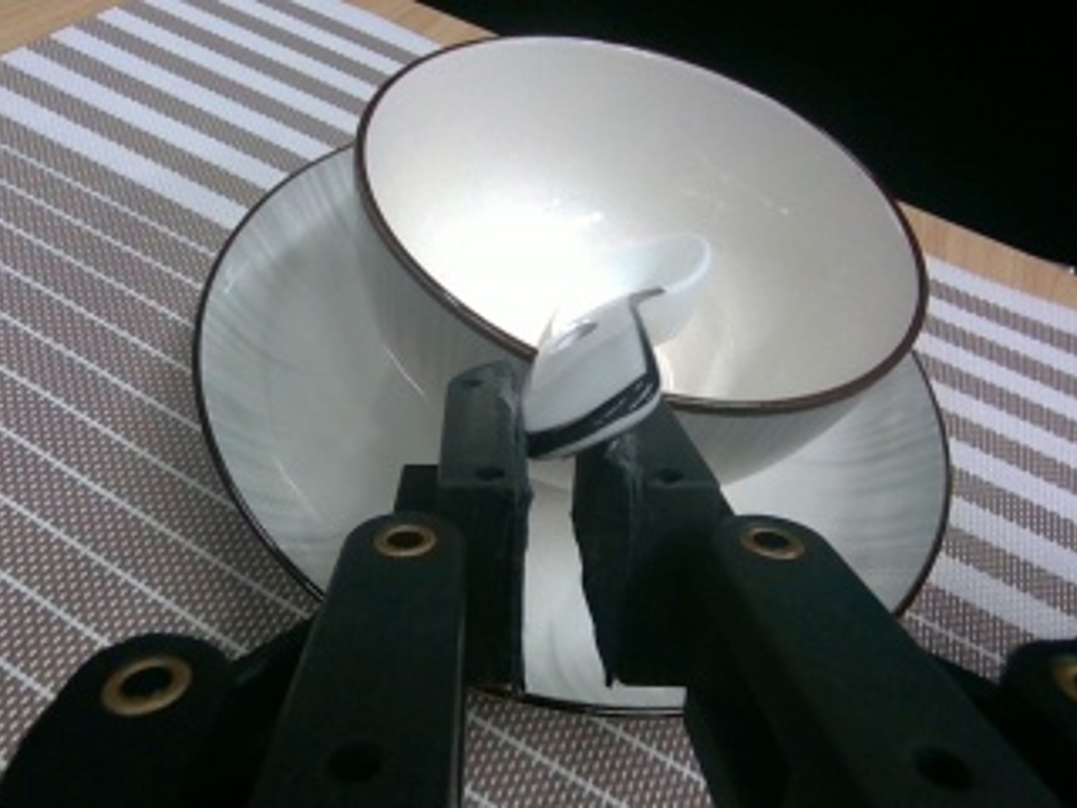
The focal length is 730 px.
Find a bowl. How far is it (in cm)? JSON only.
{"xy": [560, 149], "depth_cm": 18.2}
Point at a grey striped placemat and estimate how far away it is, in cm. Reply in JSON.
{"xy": [5, 526], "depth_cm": 15.8}
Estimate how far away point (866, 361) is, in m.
0.131
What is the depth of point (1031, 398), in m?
0.236
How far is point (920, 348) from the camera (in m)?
0.243
